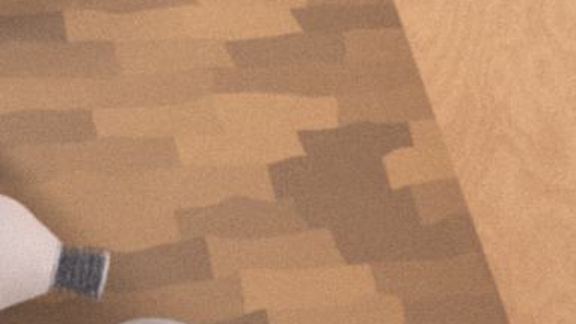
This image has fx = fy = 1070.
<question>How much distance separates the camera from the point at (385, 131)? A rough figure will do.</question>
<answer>Around 654 millimetres</answer>
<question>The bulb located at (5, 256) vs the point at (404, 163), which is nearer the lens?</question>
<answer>The bulb located at (5, 256)</answer>
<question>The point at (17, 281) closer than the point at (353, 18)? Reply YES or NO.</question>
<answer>YES</answer>
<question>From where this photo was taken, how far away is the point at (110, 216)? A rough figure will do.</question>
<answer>Around 572 millimetres</answer>
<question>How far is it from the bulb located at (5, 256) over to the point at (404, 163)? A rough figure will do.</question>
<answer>Around 258 millimetres</answer>
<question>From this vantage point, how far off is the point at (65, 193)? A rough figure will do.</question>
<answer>Around 570 millimetres</answer>
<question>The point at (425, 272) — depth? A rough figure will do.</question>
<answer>Around 616 millimetres</answer>
